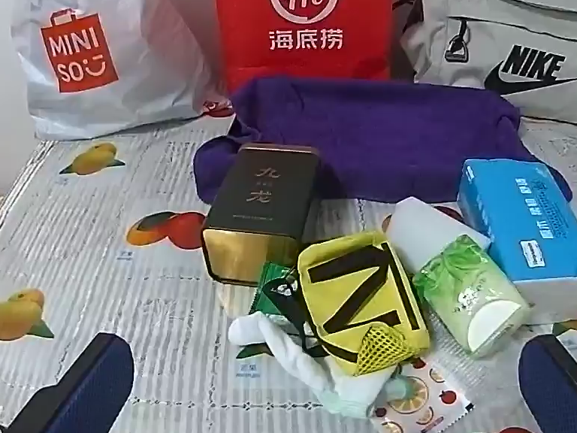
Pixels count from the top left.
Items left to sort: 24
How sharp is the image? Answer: Slightly soft and grainy
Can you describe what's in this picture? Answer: Assorted packages, a small yellow bag and a folded purple cloth are on a fruit-patterned table covering, with several larger bags standing behind them.
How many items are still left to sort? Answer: There are 24 items left to sort.
The blue tissue pack located at (535, 237) or the purple towel located at (373, 139): which one is nearer the camera? Answer: The blue tissue pack.
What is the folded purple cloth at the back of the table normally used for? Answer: Drying or wiping things
